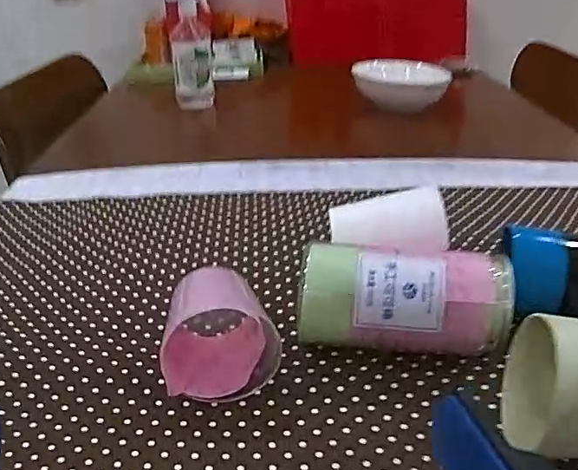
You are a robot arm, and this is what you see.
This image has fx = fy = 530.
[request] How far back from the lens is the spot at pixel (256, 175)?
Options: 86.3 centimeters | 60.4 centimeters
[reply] 60.4 centimeters
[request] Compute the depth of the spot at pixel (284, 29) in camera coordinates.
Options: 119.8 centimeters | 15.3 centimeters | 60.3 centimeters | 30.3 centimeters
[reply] 119.8 centimeters
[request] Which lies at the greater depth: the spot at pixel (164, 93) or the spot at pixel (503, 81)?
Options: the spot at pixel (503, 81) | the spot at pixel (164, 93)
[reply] the spot at pixel (503, 81)
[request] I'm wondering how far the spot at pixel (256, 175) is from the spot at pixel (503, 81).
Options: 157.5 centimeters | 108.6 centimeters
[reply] 108.6 centimeters
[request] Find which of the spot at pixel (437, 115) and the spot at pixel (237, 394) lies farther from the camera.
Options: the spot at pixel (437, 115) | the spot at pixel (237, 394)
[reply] the spot at pixel (437, 115)
